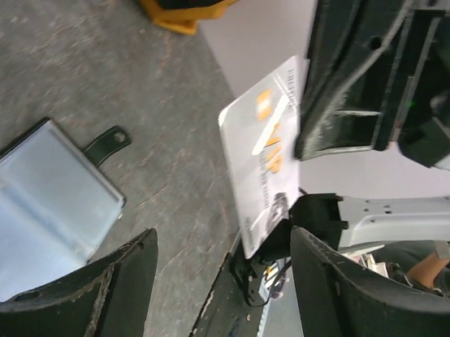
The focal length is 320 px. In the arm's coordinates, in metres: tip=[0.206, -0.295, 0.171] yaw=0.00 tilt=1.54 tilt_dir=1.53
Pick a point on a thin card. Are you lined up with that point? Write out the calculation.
Thin card: at (259, 123)
Going straight down, the gripper lands at: (37, 303)
Error right in the image: about -0.027 m, after correcting for the viewing angle (in raw pixels, the point is right of the landing spot)
Error up in the image: about 0.029 m
Image right, in the arm's axes = (cos(yaw), sin(yaw)) = (cos(0.00), sin(0.00)) = (1.000, 0.000)
Image up, in the arm's axes = (-sin(yaw), cos(yaw)) = (0.000, 1.000)
Move = error right * image right + error up * image up = -0.027 * (1.000, 0.000) + 0.029 * (0.000, 1.000) = (-0.027, 0.029) m
Goal = tip + move = (0.206, -0.295) + (-0.027, 0.029) = (0.179, -0.266) m
Distance to move = sqrt((-0.027)^2 + 0.029^2) = 0.040 m
Lined up (within 0.02 m)? 0.040 >= 0.02, so no
